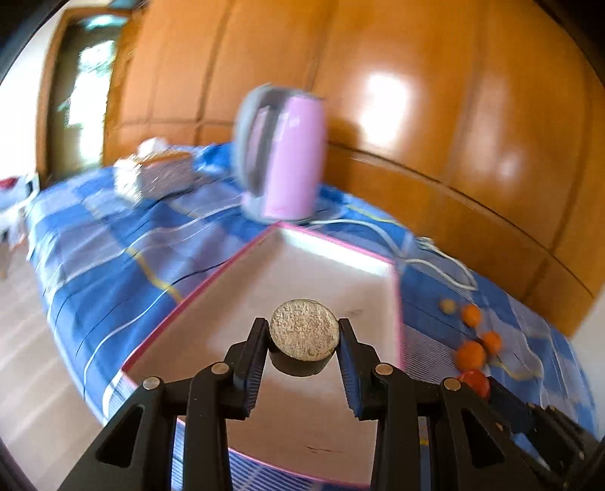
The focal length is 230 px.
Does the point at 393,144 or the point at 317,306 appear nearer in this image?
the point at 317,306

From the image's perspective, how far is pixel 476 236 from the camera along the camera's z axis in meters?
0.448

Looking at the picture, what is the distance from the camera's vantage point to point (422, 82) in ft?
1.154

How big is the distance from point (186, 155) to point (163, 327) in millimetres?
428

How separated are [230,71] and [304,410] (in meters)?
0.820

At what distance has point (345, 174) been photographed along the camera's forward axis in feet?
1.756

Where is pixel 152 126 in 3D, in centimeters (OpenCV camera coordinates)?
(-63.6, -59.1, 72.2)

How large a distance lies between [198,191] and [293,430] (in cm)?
50.9

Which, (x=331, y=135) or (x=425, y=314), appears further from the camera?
(x=331, y=135)

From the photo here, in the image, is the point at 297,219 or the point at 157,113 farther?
the point at 157,113

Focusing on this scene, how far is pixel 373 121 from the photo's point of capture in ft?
1.472

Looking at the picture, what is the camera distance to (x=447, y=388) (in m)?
0.061

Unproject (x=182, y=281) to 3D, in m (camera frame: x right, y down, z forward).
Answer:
(-0.126, 0.020, 0.225)

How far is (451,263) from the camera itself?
44.3 cm

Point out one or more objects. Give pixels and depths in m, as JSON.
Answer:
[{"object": "dark round fruit", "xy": [303, 336], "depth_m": 0.102}]

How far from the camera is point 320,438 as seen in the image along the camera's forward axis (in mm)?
131

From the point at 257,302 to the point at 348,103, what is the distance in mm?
499

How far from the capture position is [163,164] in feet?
1.245
